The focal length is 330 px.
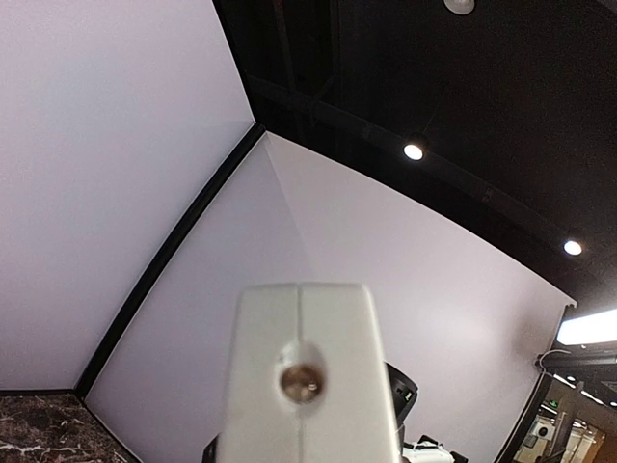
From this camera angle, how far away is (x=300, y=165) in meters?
0.900

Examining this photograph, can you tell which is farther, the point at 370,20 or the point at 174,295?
the point at 370,20

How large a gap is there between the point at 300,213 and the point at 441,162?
208.2 centimetres

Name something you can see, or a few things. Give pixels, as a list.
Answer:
- remote control (301,386)

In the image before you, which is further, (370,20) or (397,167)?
(397,167)

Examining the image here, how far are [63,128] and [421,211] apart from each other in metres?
0.808

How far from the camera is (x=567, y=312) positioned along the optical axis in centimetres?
65.3

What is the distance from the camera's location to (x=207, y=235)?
2.841 feet

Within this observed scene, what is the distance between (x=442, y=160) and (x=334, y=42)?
4.180 ft

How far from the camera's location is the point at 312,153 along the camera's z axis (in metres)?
0.910

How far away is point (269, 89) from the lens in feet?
9.782

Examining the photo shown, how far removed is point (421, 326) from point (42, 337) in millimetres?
873

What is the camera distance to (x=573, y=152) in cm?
179.1

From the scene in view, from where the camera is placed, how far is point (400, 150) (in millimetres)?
2599

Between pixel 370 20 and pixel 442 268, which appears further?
pixel 370 20

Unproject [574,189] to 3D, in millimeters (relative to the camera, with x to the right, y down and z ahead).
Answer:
(2149, -340, 1963)

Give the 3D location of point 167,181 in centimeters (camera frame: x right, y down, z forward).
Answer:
(-32.0, -12.3, 74.8)

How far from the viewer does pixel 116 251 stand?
27.17 inches
